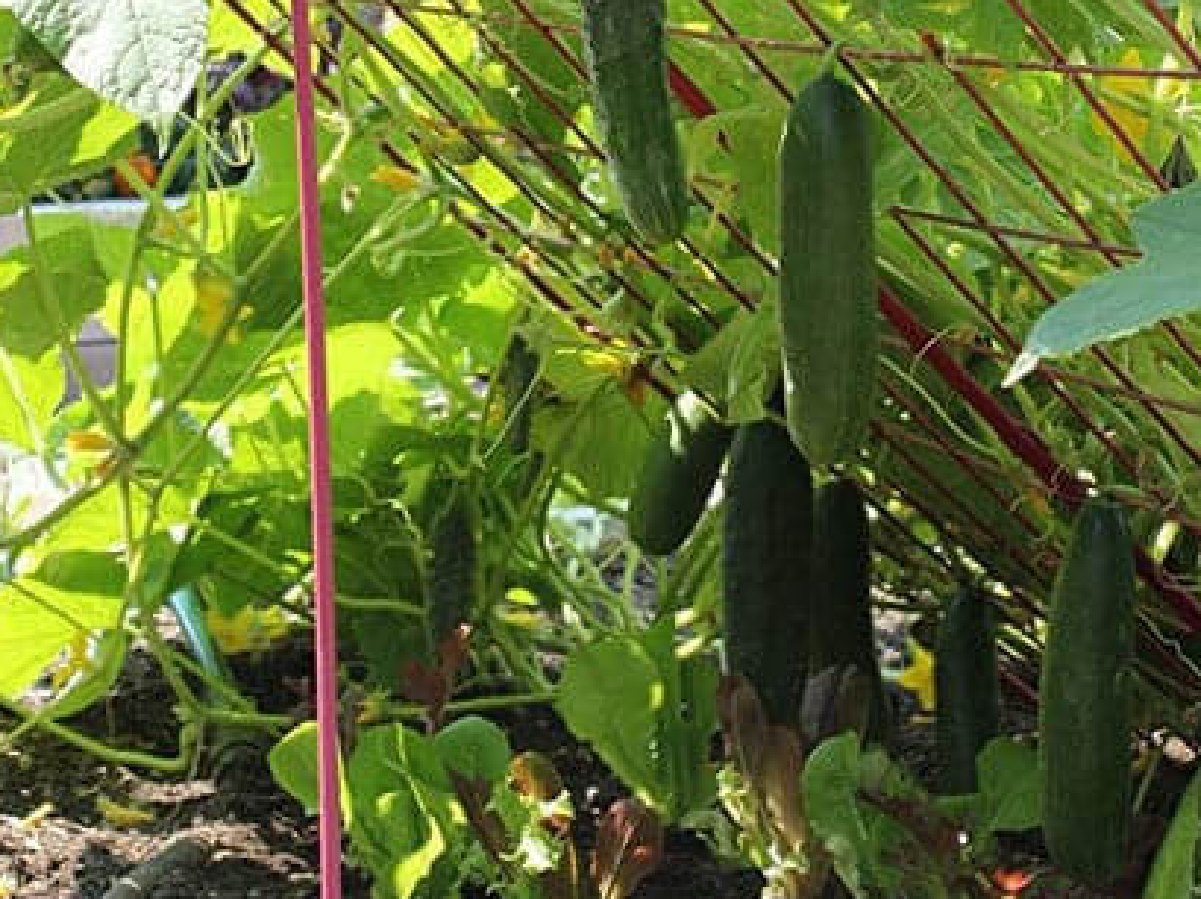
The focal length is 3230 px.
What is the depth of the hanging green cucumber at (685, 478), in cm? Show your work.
Endpoints: (709, 405), (643, 557)
True size: about 11.3 cm
Size in pixels = sqrt((709 - 643)^2 + (557 - 405)^2) = 166 px
Distance = focal length * true size / size in pixels = 3230 * 11.3 / 166 = 219.9 cm
